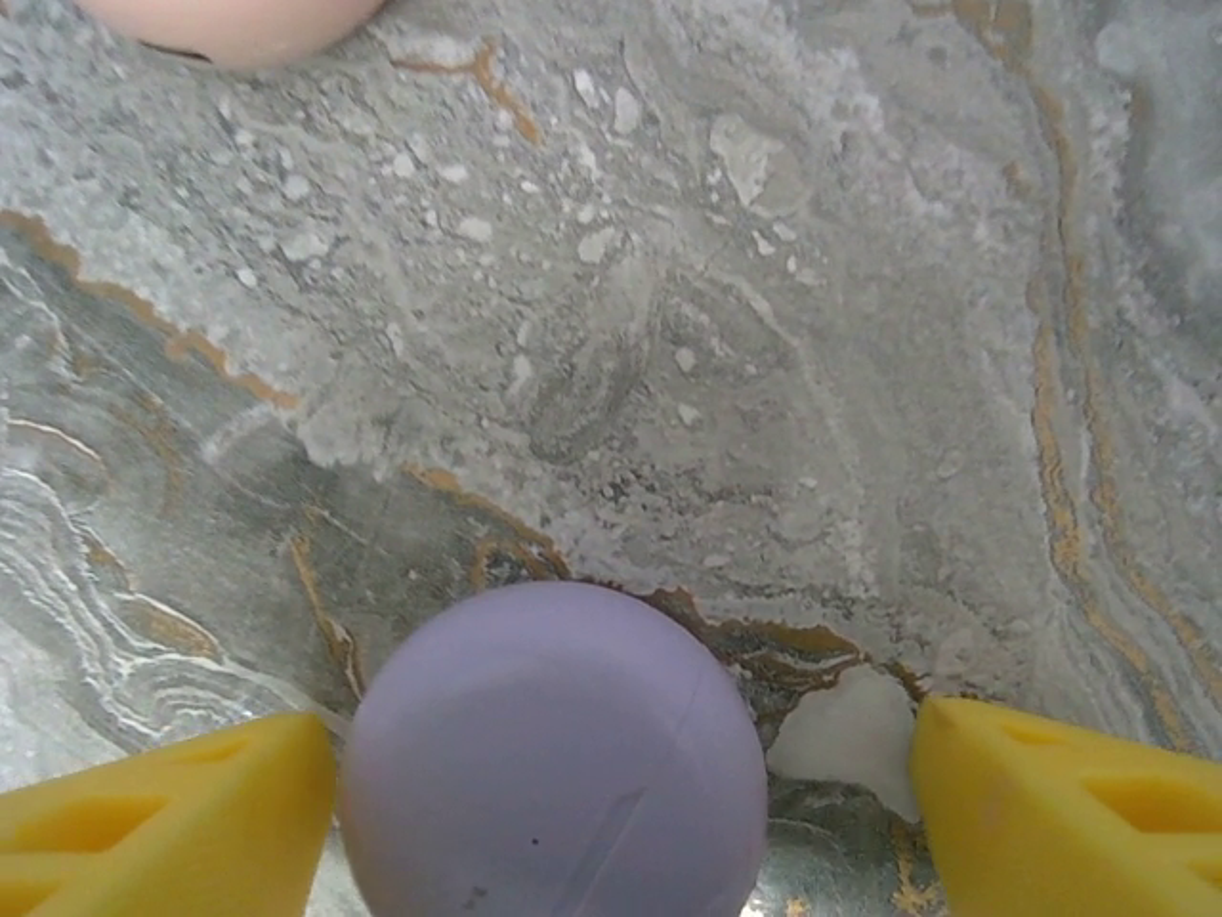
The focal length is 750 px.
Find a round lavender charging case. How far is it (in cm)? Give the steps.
Location: (554, 755)
Edges: (346, 749), (760, 749)
Apparent span = 760 − 346 = 414 px
Physical span ≈ 4.6 cm
Distance = focal length × physical span / apparent span = 750 × 4.6 / 414 = 8.3 cm
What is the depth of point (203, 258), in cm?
9.9
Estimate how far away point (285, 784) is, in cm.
8.2
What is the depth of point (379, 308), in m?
0.097
